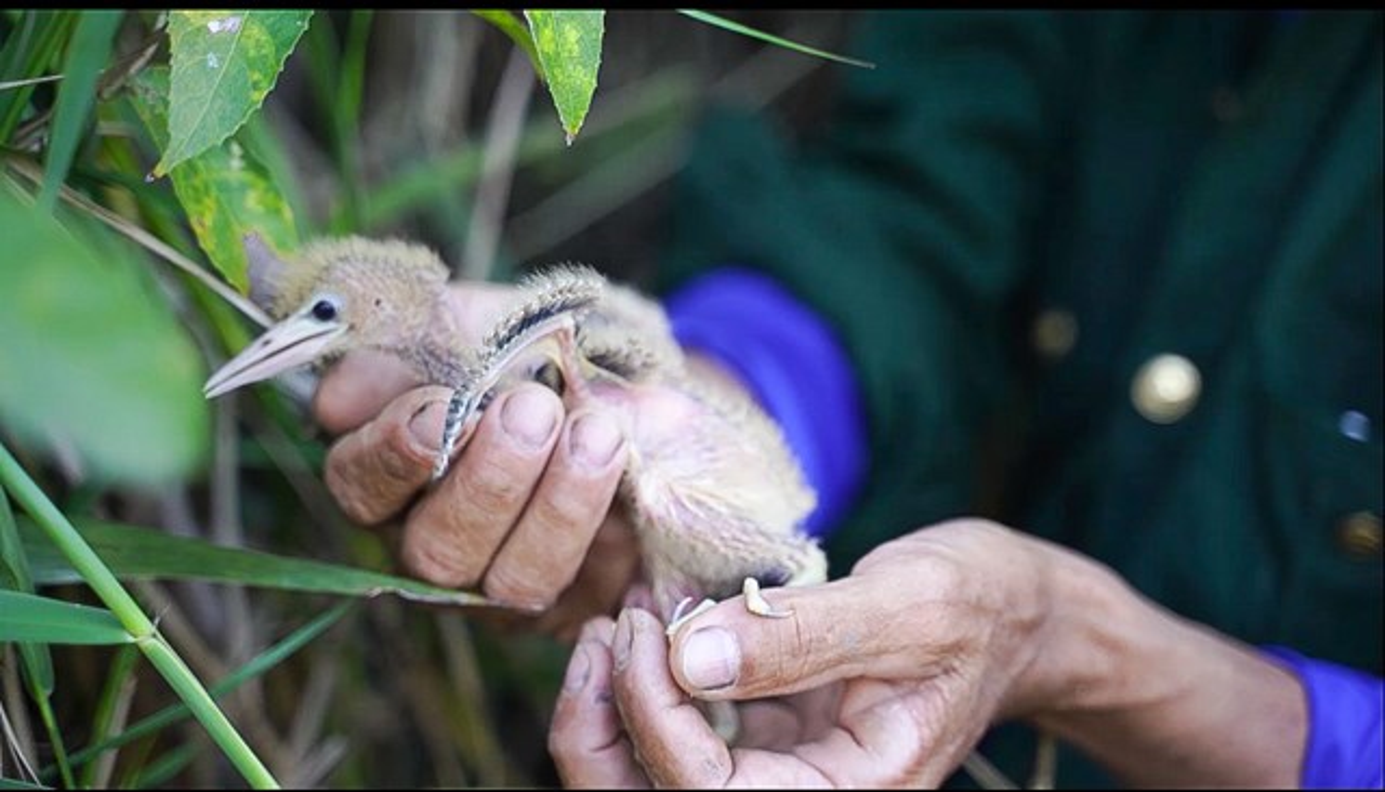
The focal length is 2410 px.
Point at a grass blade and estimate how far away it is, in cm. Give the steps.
Pixel: (221, 563)
Edges: (22, 537), (485, 602)
Span in the image = √((485 - 22)² + (602 - 537)²) = 468 px
Actual span ≈ 12.0 cm
Depth = focal length × actual span / span in the image = 2410 × 12.0 / 468 = 61.8 cm
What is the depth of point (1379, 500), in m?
0.762
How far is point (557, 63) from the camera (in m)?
0.560
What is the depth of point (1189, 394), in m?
0.840
